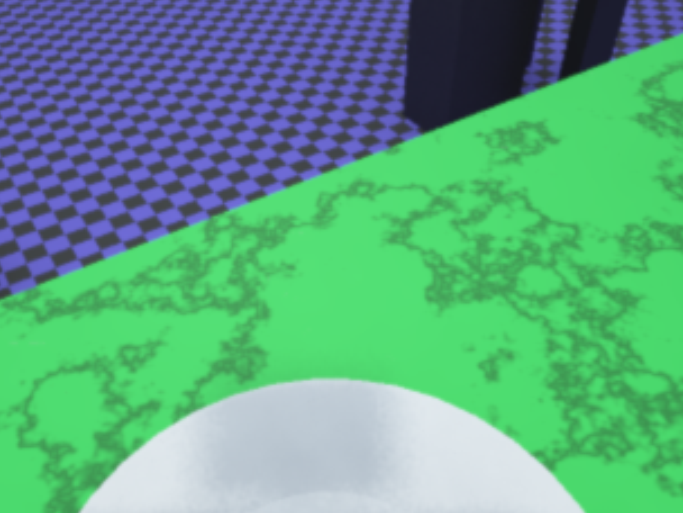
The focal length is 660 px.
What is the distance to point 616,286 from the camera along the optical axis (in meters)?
0.383

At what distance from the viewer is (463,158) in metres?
0.481

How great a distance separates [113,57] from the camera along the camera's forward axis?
2433 millimetres

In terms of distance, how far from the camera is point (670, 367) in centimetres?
33.9

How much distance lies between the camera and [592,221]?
427mm

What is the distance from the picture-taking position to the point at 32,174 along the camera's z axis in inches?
74.79

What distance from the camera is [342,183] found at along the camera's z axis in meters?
0.462

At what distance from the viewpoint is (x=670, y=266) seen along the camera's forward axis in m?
0.395

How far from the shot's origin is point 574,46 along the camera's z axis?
73.02 inches
